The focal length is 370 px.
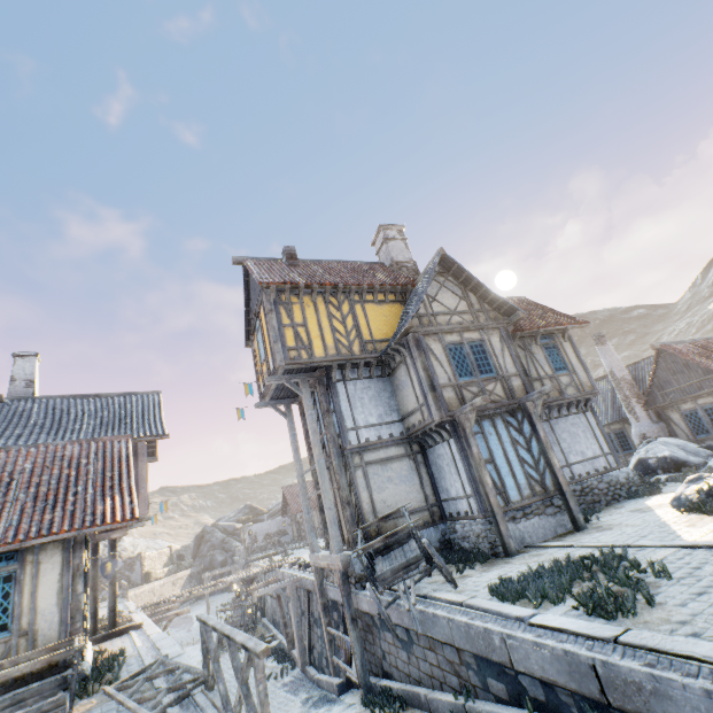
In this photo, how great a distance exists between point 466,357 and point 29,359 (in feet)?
64.2

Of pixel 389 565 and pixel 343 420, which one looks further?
pixel 343 420

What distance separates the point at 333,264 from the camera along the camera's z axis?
17.0 m

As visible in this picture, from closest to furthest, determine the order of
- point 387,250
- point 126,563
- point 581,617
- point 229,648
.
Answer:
point 229,648 → point 581,617 → point 387,250 → point 126,563

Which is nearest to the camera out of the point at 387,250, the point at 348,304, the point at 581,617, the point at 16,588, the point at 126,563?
the point at 581,617

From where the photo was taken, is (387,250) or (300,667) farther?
(387,250)

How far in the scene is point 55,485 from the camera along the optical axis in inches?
414

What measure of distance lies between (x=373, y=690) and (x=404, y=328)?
9.99m

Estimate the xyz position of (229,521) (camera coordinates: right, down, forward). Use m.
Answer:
(-18.71, 24.17, 54.15)

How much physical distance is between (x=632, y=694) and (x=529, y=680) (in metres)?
1.94

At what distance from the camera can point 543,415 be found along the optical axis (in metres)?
14.7

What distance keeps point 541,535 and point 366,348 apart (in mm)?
7986

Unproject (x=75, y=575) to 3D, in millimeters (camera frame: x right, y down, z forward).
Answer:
(-7154, 5559, 9387)

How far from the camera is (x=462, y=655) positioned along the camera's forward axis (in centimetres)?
667

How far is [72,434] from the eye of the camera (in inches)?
592

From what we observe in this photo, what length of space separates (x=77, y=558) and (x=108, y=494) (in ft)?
5.45

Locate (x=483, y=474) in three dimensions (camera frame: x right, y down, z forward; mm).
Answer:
(3650, 3367, 10562)

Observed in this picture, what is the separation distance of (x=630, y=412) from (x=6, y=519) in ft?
88.1

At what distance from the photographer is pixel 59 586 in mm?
9099

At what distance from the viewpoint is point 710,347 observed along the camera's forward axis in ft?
66.6

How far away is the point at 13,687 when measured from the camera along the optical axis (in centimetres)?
805

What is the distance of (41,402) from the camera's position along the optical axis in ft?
53.4

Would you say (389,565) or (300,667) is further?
(300,667)
